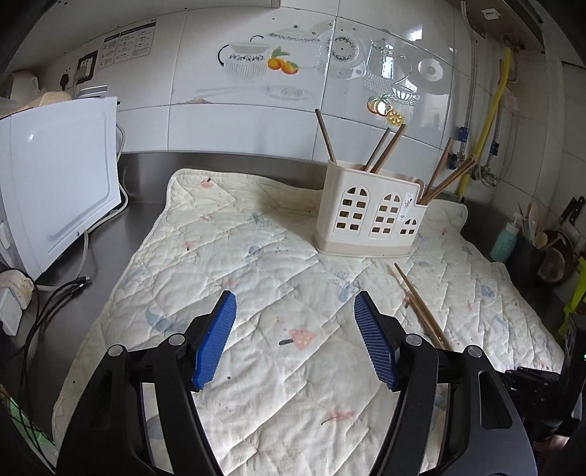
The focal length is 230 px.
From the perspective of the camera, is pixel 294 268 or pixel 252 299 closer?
pixel 252 299

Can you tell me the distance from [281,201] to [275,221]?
0.057 m

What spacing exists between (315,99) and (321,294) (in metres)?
0.381

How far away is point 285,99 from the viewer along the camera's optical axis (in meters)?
0.402

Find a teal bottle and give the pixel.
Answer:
(503,242)

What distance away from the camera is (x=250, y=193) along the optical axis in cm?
45.5

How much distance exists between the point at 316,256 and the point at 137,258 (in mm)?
276

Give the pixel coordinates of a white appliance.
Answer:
[55,183]

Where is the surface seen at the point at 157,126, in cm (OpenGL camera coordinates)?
(-31.1, 24.8, -39.2)

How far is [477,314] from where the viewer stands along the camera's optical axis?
0.262m

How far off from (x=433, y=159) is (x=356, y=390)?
22.08 inches

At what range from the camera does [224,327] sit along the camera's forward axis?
0.096 metres

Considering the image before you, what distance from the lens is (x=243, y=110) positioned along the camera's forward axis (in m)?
0.405

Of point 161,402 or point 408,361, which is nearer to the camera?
point 161,402

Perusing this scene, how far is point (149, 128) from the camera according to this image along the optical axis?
1.282ft

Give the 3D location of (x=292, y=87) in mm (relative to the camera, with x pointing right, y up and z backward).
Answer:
(-7, 307, -390)

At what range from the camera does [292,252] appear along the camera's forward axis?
0.350m

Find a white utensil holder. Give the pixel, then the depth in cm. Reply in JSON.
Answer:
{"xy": [368, 216], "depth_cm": 33.7}

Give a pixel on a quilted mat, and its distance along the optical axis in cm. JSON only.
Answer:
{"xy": [274, 292], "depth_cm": 26.7}

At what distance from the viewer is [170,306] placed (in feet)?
0.702

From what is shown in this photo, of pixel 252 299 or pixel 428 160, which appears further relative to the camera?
pixel 428 160
